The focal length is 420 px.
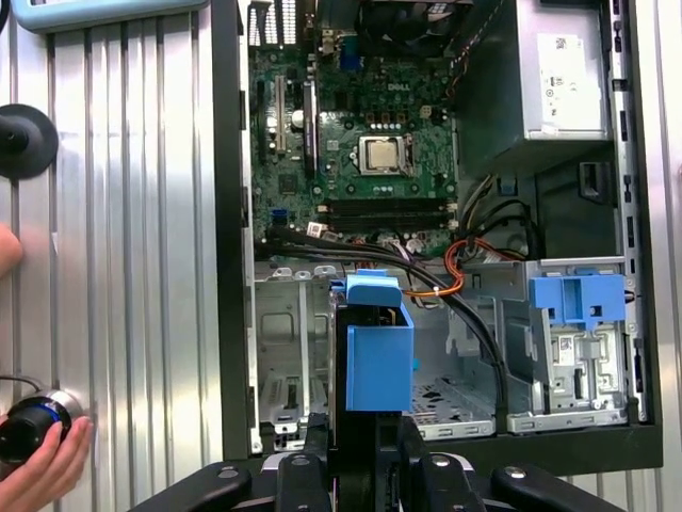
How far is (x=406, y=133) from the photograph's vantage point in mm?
492

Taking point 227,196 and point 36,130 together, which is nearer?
point 227,196

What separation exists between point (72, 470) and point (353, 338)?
46.4 centimetres

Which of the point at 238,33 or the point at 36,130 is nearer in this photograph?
the point at 238,33

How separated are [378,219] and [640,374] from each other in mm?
287

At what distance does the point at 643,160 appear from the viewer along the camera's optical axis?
355 mm

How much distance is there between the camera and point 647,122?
1.169 feet

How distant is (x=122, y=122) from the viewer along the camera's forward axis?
479 millimetres

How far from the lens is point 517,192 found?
0.515 m

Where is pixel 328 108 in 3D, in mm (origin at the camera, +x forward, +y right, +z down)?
(487, -15, -176)

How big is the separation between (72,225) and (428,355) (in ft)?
1.432

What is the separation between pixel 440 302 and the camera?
0.471 metres

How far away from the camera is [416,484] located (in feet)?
0.365

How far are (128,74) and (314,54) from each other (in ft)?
0.745

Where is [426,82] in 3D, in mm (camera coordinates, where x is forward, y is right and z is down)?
(501, 102, -212)

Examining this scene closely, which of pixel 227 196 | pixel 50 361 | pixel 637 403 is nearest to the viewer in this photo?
pixel 227 196

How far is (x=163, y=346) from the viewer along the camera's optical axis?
472 millimetres

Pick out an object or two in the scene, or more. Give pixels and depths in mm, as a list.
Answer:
- disk (378, 357): 123 mm
- bare blue bracket (575, 300): 352 mm
